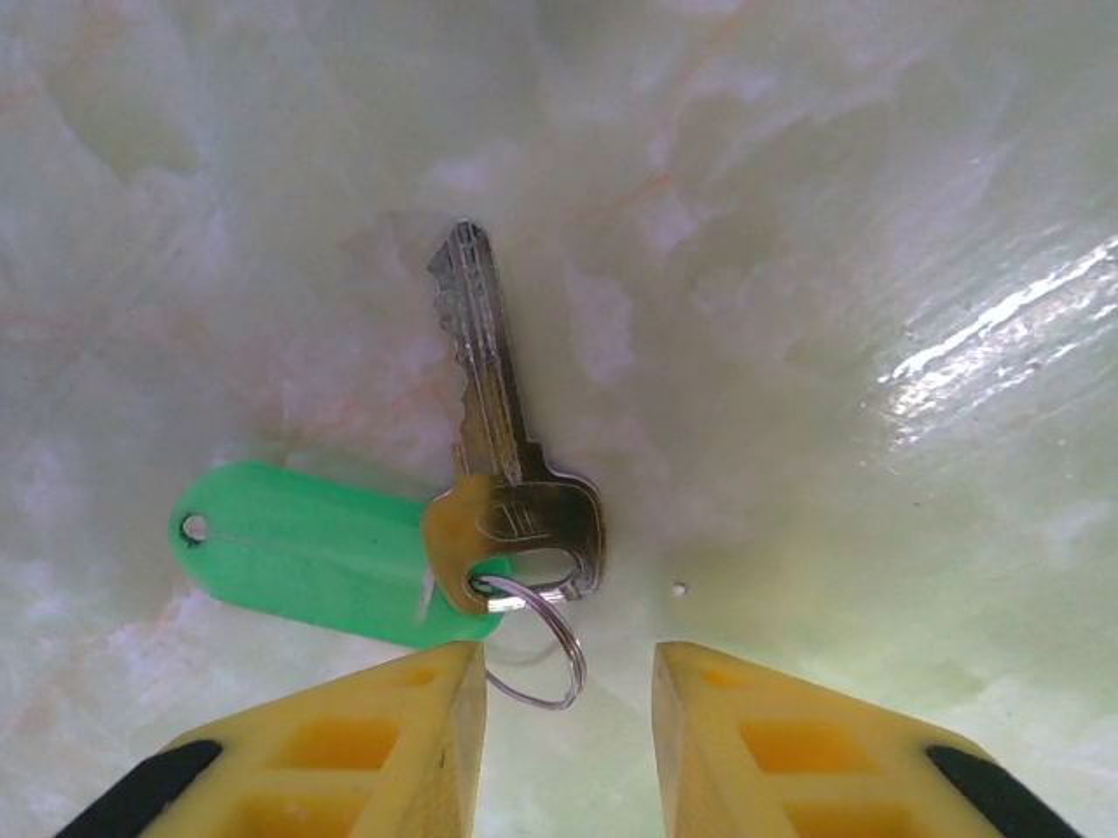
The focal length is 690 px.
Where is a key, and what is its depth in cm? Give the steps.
Location: (510, 507)
Opposite edges: (462, 222), (518, 554)
Size in pixels = sqrt((518 - 462)^2 + (554 - 222)^2) = 337 px
Actual size: about 4.4 cm
Depth = focal length * actual size / size in pixels = 690 * 4.4 / 337 = 9.0 cm
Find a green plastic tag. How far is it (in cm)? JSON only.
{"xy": [282, 542], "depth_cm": 10.0}
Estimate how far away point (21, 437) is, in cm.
10.7
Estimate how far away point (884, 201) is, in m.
0.072
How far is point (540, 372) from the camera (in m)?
0.087
